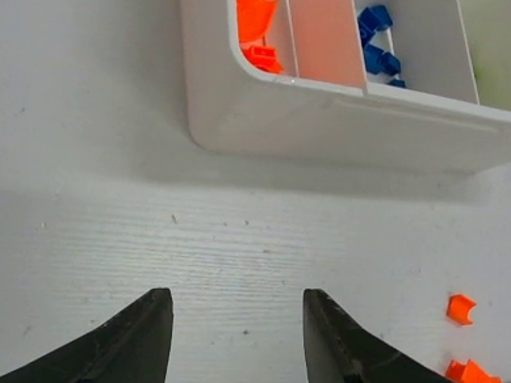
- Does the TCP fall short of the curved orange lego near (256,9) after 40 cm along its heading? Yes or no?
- No.
